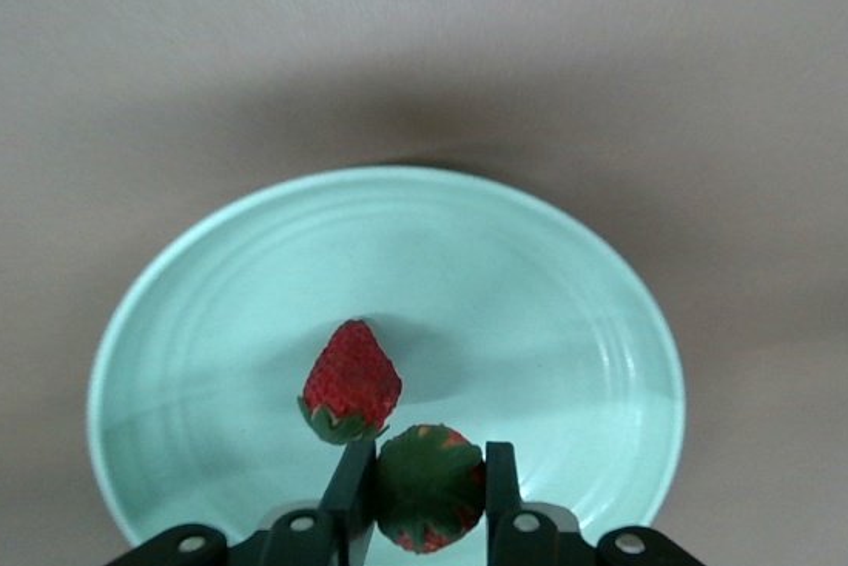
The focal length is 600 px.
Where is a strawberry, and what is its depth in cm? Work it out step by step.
Position in the image: (426, 488)
Edges: (429, 424), (429, 552)
Apparent size = 552 − 424 = 128 px
Physical size ≈ 3.0 cm
Distance from the camera = focal length × physical size ÷ apparent size = 600 × 3.0 ÷ 128 = 14.1 cm
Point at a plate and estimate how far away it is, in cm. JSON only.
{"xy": [508, 275], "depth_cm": 20.3}
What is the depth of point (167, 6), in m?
0.172
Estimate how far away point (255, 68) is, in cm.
17.9
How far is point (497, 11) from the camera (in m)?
0.179
